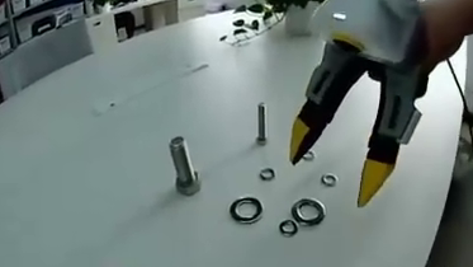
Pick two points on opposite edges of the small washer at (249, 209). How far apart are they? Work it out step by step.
Physical size ≈ 3.5 cm
Endpoints: (230, 209), (263, 209)
Size in the image = 263 − 230 = 33 px
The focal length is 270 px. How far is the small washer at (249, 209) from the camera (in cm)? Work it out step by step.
Distance from the camera = focal length × physical size ÷ size in the image = 270 × 3.5 ÷ 33 = 28.6 cm
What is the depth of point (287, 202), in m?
0.288
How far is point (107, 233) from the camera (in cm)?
24.4
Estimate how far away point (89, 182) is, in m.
0.302
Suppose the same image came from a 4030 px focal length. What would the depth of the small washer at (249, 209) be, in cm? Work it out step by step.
Distance from the camera = focal length × physical size ÷ size in the image = 4030 × 3.5 ÷ 33 = 427.4 cm
